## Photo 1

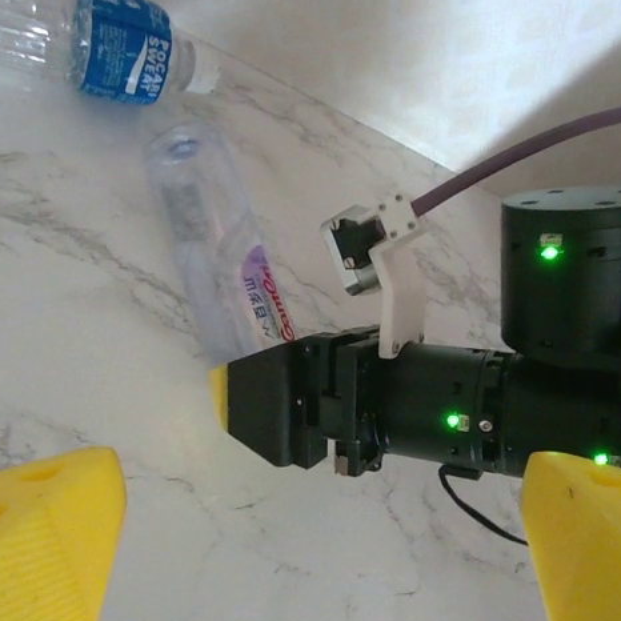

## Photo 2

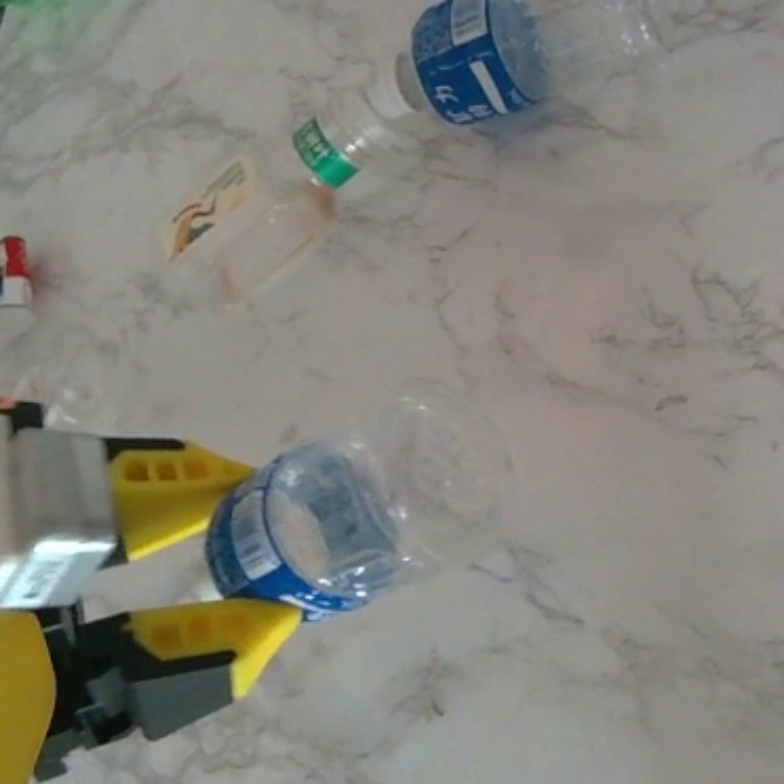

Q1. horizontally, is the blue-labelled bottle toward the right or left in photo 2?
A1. right

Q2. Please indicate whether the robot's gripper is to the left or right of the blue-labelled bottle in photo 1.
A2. right

